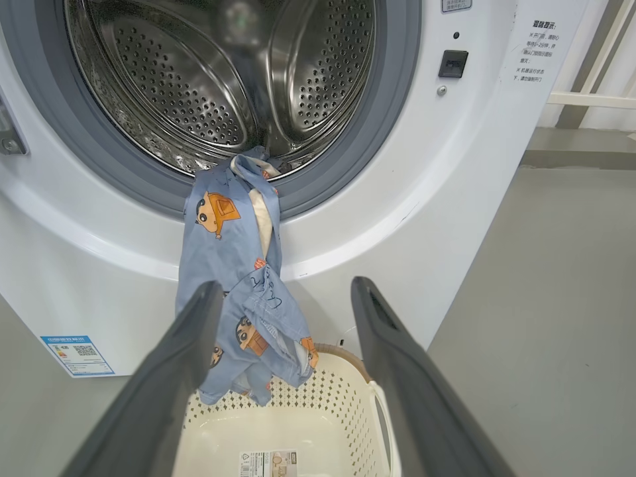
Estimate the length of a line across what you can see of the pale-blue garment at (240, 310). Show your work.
Actual size ≈ 27.4 cm
Edge pixels: (206, 171), (263, 404)
Size in the image = √((263 − 206)² + (404 − 171)²) = 240 px
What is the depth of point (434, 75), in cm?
26.9
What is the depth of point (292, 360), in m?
0.334
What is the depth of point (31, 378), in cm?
49.6
